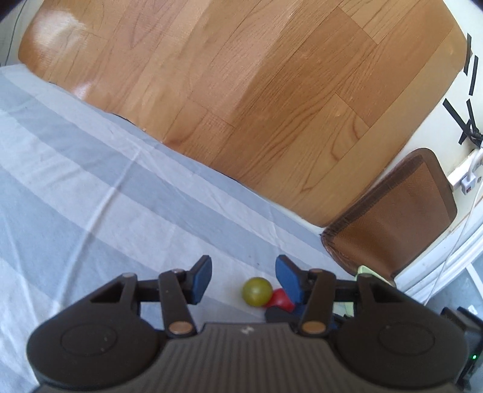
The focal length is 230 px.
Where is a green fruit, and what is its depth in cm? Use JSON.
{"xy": [257, 291], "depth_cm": 19.2}
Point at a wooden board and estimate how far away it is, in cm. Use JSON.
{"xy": [299, 99], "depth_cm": 31.0}
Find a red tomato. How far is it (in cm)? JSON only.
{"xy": [279, 299], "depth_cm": 19.9}
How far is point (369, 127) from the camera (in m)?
0.330
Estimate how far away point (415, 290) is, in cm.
56.2
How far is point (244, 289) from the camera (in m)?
0.197
